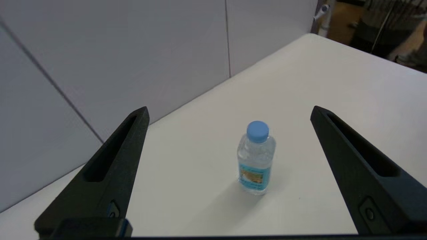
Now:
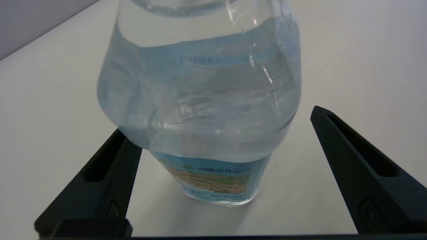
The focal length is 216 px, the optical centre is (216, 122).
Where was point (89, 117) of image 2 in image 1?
[203, 152]
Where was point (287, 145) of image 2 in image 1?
[284, 176]
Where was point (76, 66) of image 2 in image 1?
[196, 127]
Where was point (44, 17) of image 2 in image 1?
[183, 102]
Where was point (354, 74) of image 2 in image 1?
[321, 151]
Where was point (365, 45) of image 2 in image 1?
hidden
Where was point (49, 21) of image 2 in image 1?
[184, 103]
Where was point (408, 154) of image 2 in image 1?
[334, 188]
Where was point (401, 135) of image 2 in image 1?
[334, 180]
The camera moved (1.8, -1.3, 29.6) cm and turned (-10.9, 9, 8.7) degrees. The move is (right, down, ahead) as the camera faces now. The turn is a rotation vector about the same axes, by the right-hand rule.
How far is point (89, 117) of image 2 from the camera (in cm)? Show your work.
Same point in image 1: (203, 152)
Lens distortion: small
Without the rotation = (203, 152) rotated by (10.9, -9, -8.7) degrees = (170, 115)
Disparity in x = 170 - 89 = 81 px
Pixels from centre = 170 - 216 = -46 px
Depth = (focal length · move right - pixels from centre · move ahead) / disparity = (216 · 1.8 - (-46) · 29.6) / 81 = (388.8 - (-1361.6)) / 81 = 1750.4 / 81 = 21.6 cm
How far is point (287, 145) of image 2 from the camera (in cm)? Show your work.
Same point in image 1: (284, 176)
Lens distortion: small
Without the rotation = (284, 176) rotated by (10.9, -9, -8.7) degrees = (251, 125)
Disparity in x = 251 - 287 = -36 px
Pixels from centre = 251 - 216 = 35 px
Depth = (focal length · move right - pixels from centre · move ahead) / disparity = (216 · 1.8 - 35 · 29.6) / (-36) = (388.8 - 1036) / (-36) = -647.2 / (-36) = 18.0 cm
